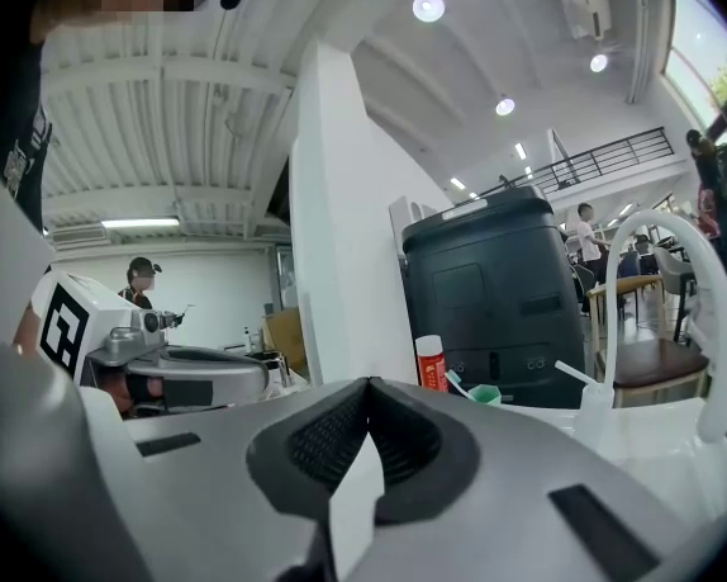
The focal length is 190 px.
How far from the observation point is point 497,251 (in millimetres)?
461

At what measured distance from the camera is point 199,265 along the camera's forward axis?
2897 mm

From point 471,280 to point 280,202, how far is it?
2.825 meters

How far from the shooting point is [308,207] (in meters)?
0.589

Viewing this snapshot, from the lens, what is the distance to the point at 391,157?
7.536 ft

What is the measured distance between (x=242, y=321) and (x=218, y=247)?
1.418 metres

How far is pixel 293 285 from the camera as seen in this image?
2201mm

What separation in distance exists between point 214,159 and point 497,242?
263.2 centimetres

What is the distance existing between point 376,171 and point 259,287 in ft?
11.691

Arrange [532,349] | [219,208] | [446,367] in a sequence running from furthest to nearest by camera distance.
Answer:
1. [219,208]
2. [446,367]
3. [532,349]

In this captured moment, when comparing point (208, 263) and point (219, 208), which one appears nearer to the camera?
point (219, 208)

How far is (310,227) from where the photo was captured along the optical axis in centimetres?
57.9

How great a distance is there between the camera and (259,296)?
346.5cm

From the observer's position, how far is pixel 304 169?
1.996 ft

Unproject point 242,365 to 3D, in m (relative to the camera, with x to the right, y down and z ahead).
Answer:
(-0.082, 0.051, 0.115)

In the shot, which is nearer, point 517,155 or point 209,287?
point 209,287

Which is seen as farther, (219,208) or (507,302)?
(219,208)

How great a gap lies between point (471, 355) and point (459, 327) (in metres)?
0.094

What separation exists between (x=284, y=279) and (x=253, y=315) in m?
1.754

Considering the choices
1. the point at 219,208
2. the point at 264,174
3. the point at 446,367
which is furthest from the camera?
the point at 219,208

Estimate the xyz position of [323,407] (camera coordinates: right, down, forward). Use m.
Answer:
(-0.017, 0.049, 0.074)

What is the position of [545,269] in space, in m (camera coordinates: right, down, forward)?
(0.486, -0.052, 0.389)

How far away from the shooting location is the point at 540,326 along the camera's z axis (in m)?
0.396
